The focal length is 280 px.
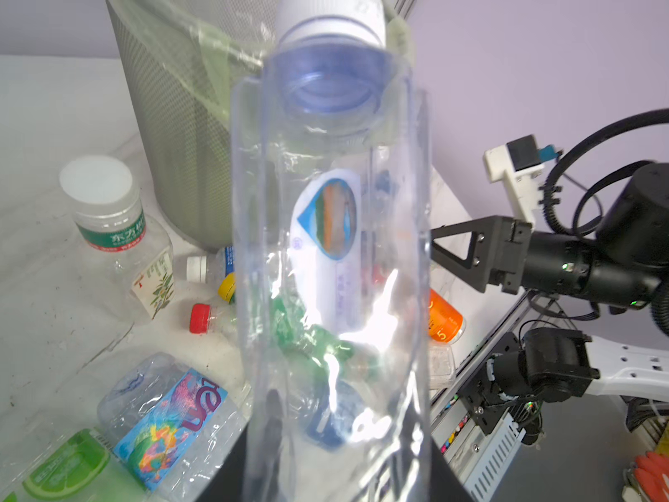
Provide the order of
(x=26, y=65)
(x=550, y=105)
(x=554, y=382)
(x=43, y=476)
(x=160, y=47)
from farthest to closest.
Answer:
(x=550, y=105) > (x=26, y=65) > (x=554, y=382) > (x=43, y=476) > (x=160, y=47)

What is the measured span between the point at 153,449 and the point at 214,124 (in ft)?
0.86

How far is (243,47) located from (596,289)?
0.34 meters

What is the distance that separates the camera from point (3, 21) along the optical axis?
391mm

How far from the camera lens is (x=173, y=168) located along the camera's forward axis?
0.28 metres

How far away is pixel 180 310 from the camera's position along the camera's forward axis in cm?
35.1

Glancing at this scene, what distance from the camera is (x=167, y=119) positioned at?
23.0 cm

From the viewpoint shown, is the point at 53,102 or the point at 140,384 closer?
the point at 140,384

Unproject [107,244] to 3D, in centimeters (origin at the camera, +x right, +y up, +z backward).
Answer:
(-16.5, 0.5, -20.6)

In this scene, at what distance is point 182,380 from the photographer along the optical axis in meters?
0.28

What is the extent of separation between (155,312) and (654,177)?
471 mm

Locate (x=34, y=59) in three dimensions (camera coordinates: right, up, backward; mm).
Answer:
(-446, 267, -418)

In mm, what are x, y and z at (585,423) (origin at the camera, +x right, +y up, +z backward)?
(479, -308, -538)

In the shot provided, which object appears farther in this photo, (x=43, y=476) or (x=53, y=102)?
(x=53, y=102)

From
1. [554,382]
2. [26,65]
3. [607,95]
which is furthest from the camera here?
[607,95]

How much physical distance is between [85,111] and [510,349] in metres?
0.80

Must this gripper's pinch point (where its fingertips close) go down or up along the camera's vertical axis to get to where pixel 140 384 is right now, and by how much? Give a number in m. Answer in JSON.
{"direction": "down", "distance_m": 0.065}

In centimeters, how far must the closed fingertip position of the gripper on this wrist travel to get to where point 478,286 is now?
21.6

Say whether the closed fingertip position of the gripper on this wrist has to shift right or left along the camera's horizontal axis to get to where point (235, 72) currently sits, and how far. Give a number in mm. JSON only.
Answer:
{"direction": "left", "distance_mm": 61}

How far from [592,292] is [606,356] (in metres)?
0.18

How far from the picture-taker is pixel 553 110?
572 mm

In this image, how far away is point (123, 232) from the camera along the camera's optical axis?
0.20 meters

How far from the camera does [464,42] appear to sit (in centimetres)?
65.6

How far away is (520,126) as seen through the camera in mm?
624

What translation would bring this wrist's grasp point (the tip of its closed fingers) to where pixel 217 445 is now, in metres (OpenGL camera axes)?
(-0.120, -0.136, -0.197)

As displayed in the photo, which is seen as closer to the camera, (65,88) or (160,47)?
(160,47)

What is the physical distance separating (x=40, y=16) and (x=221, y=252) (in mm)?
437
